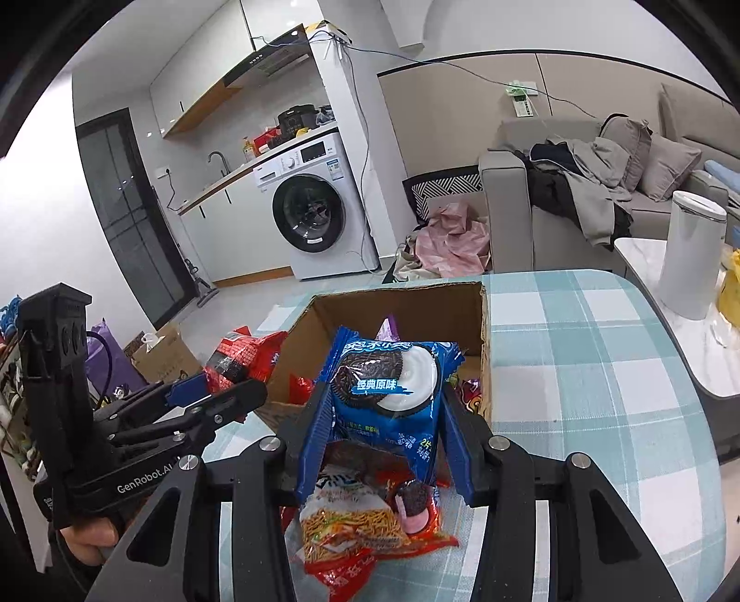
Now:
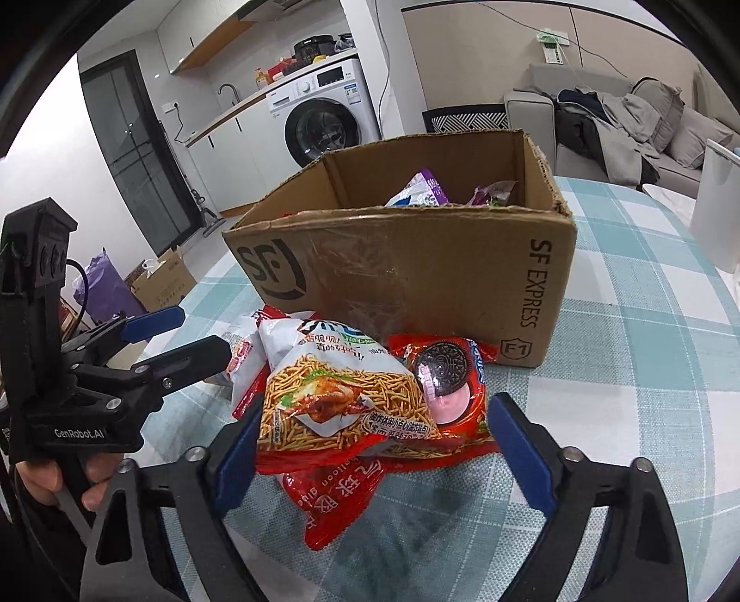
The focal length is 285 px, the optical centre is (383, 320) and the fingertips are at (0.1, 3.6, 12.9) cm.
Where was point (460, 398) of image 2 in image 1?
[422, 517]
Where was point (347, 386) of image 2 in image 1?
[349, 525]
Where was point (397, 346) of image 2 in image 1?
[380, 480]
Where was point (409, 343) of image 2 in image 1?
[388, 479]
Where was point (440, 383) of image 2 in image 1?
[409, 508]
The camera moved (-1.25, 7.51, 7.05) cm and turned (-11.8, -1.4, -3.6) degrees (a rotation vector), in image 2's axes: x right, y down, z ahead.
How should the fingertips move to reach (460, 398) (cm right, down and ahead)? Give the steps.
Match in image 1: (422, 517)
Lens distortion: large, but it has little effect on this depth
Without the rotation = (422, 517) rotated by (11.8, 1.4, 3.6) degrees = (415, 443)
Disparity in x = 415 − 460 = -45 px
Pixels from centre = 415 − 383 = 32 px
Depth = (focal length × move right − pixels from centre × move ahead) / disparity = (285 × (-1.25) − 32 × 7.05) / (-45) = (-356.25 − 225.6) / (-45) = -581.85 / (-45) = 12.9 cm
Right of the camera ≈ 3.7 cm
Down from the camera ≈ 3.8 cm
From the fingertips = (right, down, depth) − fingertips = (3.7, 3.8, 12.9) − (0.1, 3.6, 12.9) = (3.6, 0.2, 0.0) cm
Between the fingers? maybe
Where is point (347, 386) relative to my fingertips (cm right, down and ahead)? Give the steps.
Match in image 1: (349, 525)
Lens distortion: too large to triangulate
Depth by eye ≈ 10.4 cm
Right of the camera = (x − centre x) × depth / focal length = (347 − 383) × 10.4 / 285 = -1.3 cm
Down from the camera = (y − centre y) × depth / focal length = (386 − 320) × 10.4 / 285 = 2.4 cm
From the fingertips = (right, down, depth) − fingertips = (-1.3, 2.4, 10.4) − (0.1, 3.6, 12.9) = (-1.4, -1.2, -2.5) cm
Between the fingers? maybe
